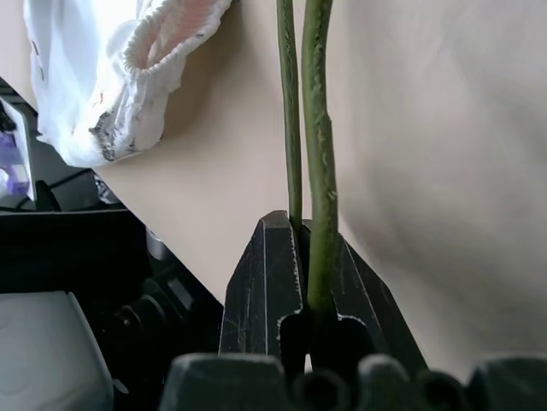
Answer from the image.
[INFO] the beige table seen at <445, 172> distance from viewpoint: 3.4in
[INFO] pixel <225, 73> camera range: 5.3in
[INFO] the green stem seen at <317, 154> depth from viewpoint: 2.2in
